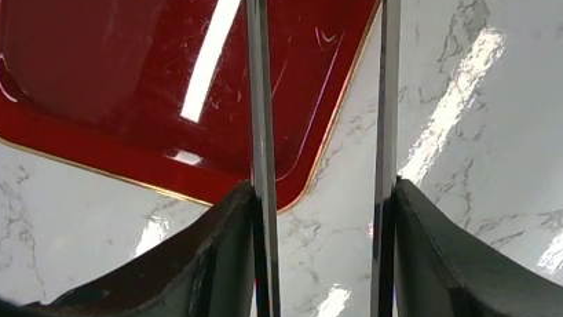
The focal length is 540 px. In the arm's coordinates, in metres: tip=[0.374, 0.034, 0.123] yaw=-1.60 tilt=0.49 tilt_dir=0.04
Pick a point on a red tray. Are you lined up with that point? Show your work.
Red tray: pixel (102, 61)
Going straight down, the gripper lands at: (334, 77)
Gap right in the image: about -0.107 m
Gap up in the image: about 0.007 m
Image right, in the arm's axes = (cos(yaw), sin(yaw)) = (cos(-1.60), sin(-1.60)) = (-0.029, -1.000)
Image up, in the arm's axes = (-sin(yaw), cos(yaw)) = (1.000, -0.029)
Move = gap right * image right + gap up * image up = -0.107 * (-0.029, -1.000) + 0.007 * (1.000, -0.029) = (0.010, 0.107) m
Target = tip + move = (0.374, 0.034) + (0.010, 0.107) = (0.384, 0.141) m
Length of the move = sqrt(0.010^2 + 0.107^2) = 0.107 m
Lined up (within 0.02 m)? 0.107 >= 0.02, so no
